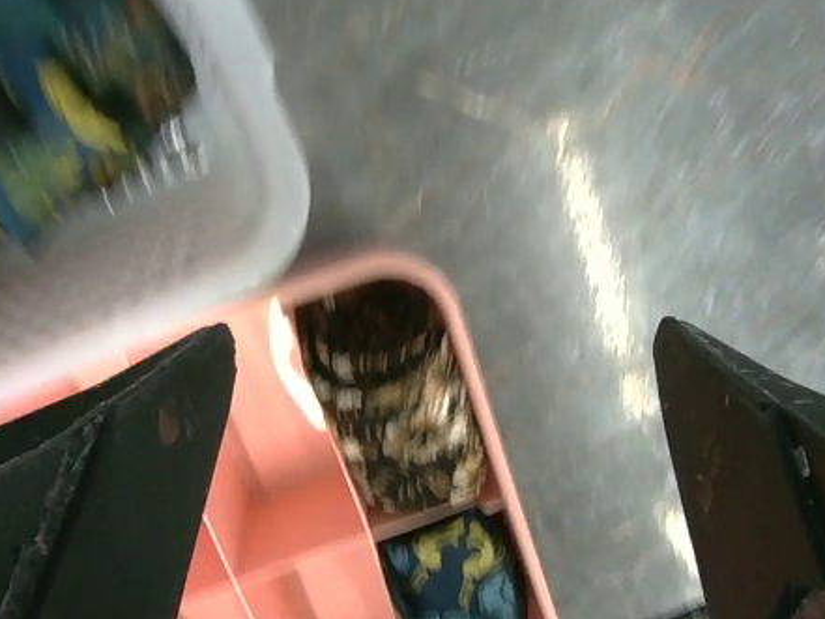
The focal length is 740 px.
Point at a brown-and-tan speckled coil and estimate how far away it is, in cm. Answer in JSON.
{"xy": [397, 406], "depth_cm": 27.4}
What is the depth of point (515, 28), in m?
0.345
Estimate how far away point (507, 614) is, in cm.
32.1
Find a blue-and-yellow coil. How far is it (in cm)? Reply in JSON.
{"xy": [455, 597], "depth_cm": 31.5}
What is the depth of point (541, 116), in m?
0.356
